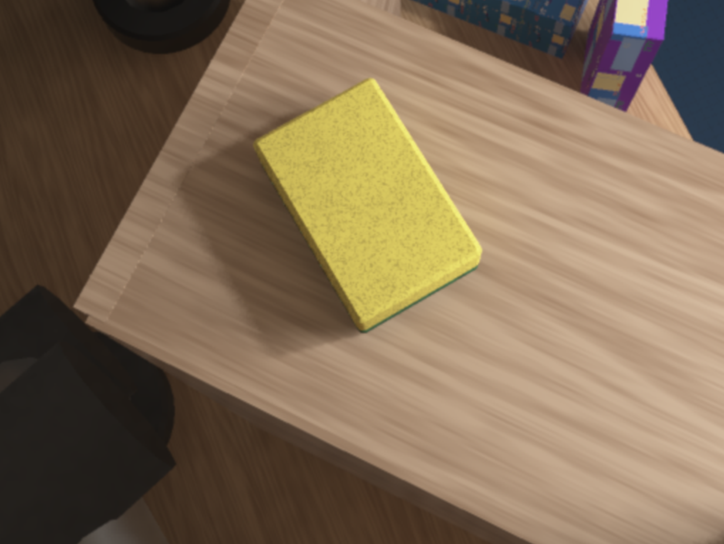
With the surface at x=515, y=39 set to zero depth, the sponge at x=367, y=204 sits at -55 cm.
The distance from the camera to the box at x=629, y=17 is 77 cm.
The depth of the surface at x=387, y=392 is 41 cm.
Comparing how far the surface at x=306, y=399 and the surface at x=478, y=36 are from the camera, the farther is the surface at x=478, y=36.
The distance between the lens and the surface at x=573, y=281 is 42 cm.
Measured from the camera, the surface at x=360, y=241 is 40 cm away.
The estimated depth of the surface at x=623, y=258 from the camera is 42 cm.
